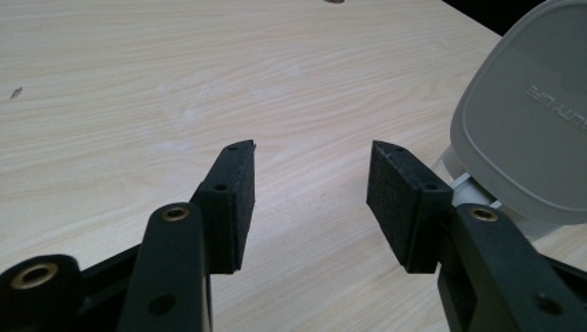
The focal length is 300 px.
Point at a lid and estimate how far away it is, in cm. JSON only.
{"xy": [532, 125], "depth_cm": 12.2}
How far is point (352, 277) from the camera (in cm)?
20.7
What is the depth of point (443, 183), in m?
0.082
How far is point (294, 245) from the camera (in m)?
0.214
